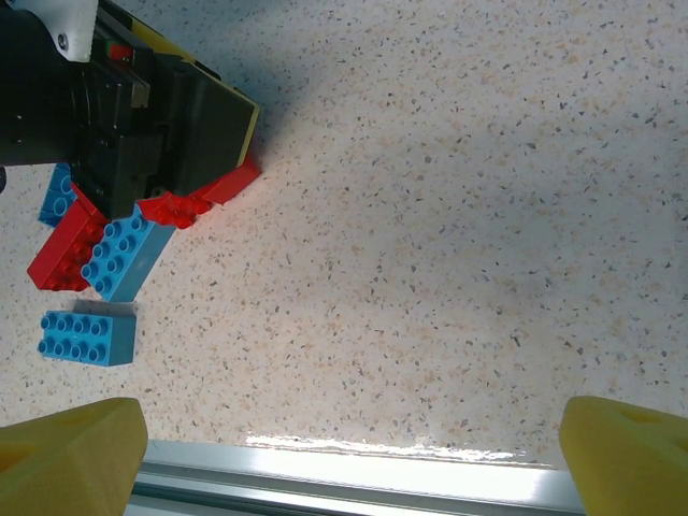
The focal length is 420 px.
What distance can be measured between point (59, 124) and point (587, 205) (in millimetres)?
224

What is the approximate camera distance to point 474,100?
0.703 feet

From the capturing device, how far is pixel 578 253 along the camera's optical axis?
0.628 feet

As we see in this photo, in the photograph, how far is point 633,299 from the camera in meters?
0.182

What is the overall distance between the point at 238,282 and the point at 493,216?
15.1cm

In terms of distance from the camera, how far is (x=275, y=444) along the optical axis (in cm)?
23.8

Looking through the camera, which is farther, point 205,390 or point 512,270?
point 205,390

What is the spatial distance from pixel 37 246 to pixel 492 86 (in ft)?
1.131

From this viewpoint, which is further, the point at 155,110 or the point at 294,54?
the point at 294,54

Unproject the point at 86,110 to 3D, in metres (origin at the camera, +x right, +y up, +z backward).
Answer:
(-0.100, 0.059, -0.161)

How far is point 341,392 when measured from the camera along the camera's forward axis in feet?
0.743

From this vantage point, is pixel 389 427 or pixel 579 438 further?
pixel 389 427

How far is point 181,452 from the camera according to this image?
0.865 ft

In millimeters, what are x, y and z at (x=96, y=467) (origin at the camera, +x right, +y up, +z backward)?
(-46, -38, -77)

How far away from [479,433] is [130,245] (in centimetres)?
22.7

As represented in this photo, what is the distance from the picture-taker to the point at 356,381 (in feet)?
0.735

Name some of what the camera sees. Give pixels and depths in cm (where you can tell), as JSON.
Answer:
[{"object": "red lego", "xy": [204, 194]}, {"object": "metal rail", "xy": [355, 473], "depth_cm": 22.2}]

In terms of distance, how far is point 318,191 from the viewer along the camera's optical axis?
9.51 inches
